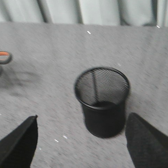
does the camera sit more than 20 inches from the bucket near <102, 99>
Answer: No
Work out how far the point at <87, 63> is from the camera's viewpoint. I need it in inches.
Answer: Roughly 18.2 inches
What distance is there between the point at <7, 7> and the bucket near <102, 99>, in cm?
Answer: Roughly 56.3 centimeters
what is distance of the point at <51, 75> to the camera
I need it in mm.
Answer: Roughly 446 millimeters
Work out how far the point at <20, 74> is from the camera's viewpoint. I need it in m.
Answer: Roughly 0.462 meters
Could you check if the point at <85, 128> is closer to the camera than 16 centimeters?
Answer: No
